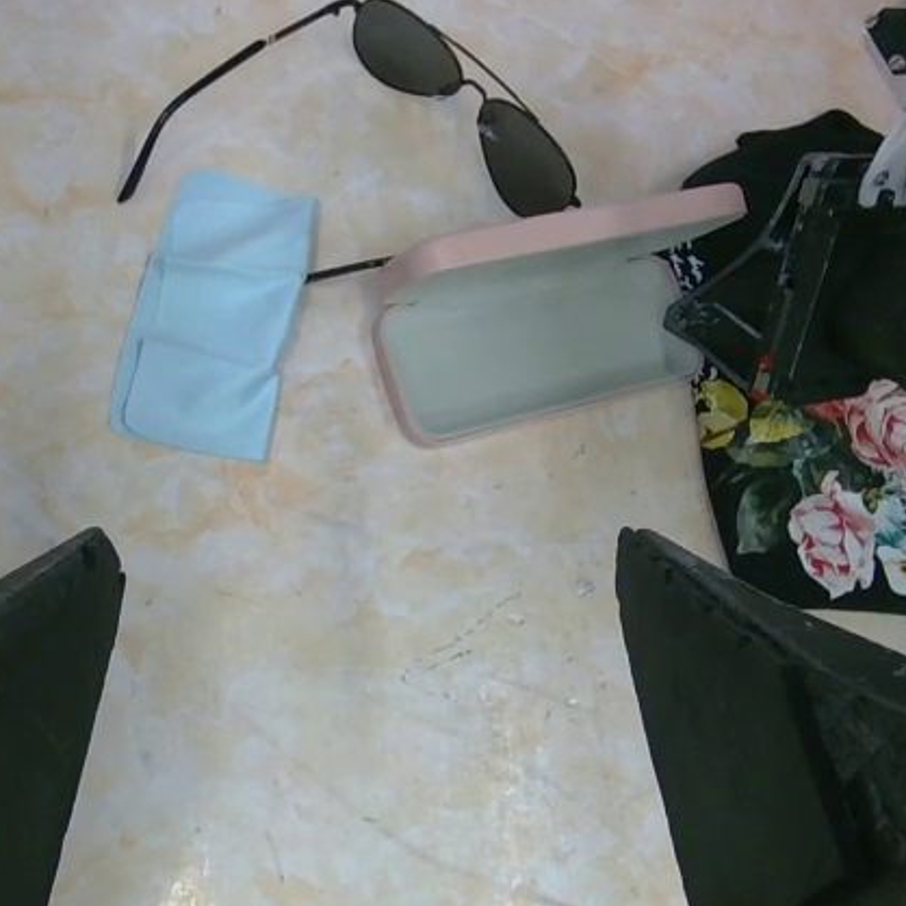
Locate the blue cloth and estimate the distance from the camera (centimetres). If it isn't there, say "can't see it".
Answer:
<213, 315>, 37.4 cm
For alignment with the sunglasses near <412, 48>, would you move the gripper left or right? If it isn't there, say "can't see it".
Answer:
right
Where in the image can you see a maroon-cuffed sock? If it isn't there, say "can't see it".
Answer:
can't see it
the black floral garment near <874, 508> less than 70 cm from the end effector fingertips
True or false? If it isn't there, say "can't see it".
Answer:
true
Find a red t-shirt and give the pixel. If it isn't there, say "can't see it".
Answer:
can't see it
